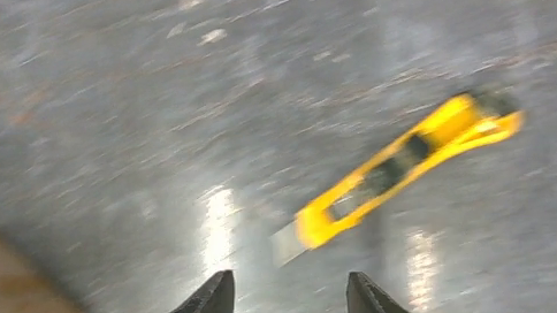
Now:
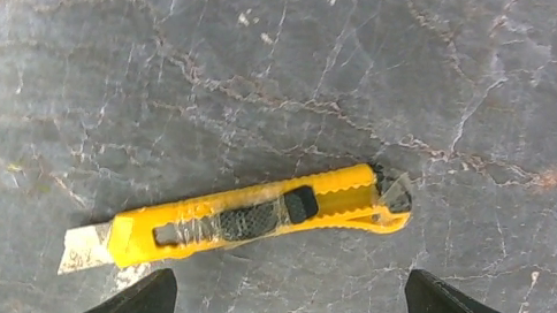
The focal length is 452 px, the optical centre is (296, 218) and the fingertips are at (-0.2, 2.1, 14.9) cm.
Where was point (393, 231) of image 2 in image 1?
[509, 136]
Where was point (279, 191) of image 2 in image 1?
[398, 144]
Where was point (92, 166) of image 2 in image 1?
[276, 188]
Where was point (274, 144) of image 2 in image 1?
[382, 119]
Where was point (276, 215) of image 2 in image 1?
[403, 161]
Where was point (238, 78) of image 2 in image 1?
[337, 90]
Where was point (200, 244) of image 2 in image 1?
[362, 207]
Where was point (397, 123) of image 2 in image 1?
[466, 56]
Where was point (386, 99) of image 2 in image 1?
[446, 46]
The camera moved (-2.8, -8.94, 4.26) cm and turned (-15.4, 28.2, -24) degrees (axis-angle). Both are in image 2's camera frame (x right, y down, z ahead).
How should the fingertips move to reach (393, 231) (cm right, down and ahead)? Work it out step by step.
In image 1: (509, 136)
Lens distortion: small
Without the rotation = (509, 136) rotated by (15.4, -28.2, 24) degrees = (321, 67)
Shift in y = 67 - 231 = -164 px
Pixels from centre = 67 - 218 = -151 px
Depth = (focal length × move down - pixels from centre × move ahead) / shift = (452 × (-8.94) - (-151) × 4.26) / (-164) = (-4040.88 - (-643.26)) / (-164) = -3397.62 / (-164) = 20.7 cm
Right of the camera = (x - centre x) × depth / focal length = (393 - 296) × 20.7 / 452 = 4.4 cm
Down from the camera = (y - centre y) × depth / focal length = (231 - 218) × 20.7 / 452 = 0.6 cm
Offset = (right, down, depth) - fingertips = (4.4, 0.6, 20.7) - (-0.2, 2.1, 14.9) = (4.6, -1.5, 5.8) cm
Would the fingertips close on that exact spot? no
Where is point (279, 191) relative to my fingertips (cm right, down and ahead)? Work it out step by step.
In image 1: (398, 144)
Lens distortion: small
Without the rotation = (398, 144) rotated by (15.4, -28.2, 24) degrees = (226, 17)
Shift in y = 17 - 191 = -174 px
Pixels from centre = 17 - 218 = -201 px
Depth = (focal length × move down - pixels from centre × move ahead) / shift = (452 × (-8.94) - (-201) × 4.26) / (-174) = (-4040.88 - (-856.26)) / (-174) = -3184.62 / (-174) = 18.3 cm
Right of the camera = (x - centre x) × depth / focal length = (279 - 296) × 18.3 / 452 = -0.7 cm
Down from the camera = (y - centre y) × depth / focal length = (191 - 218) × 18.3 / 452 = -1.1 cm
Offset = (right, down, depth) - fingertips = (-0.7, -1.1, 18.3) - (-0.2, 2.1, 14.9) = (-0.5, -3.2, 3.4) cm
Would the fingertips close on that exact spot? no
